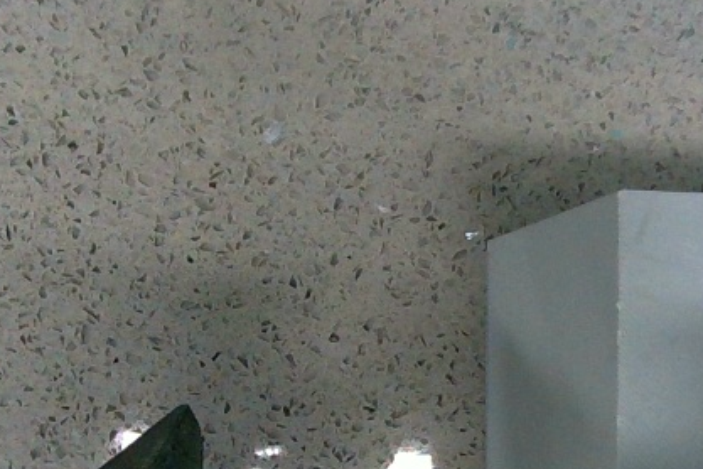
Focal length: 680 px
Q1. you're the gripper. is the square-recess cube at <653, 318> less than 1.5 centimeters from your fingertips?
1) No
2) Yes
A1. 1)

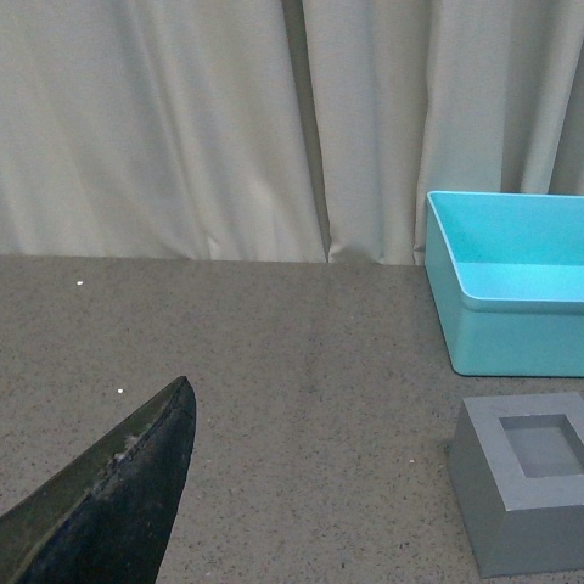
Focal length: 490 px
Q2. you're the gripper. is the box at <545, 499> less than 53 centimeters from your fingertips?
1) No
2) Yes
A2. 2)

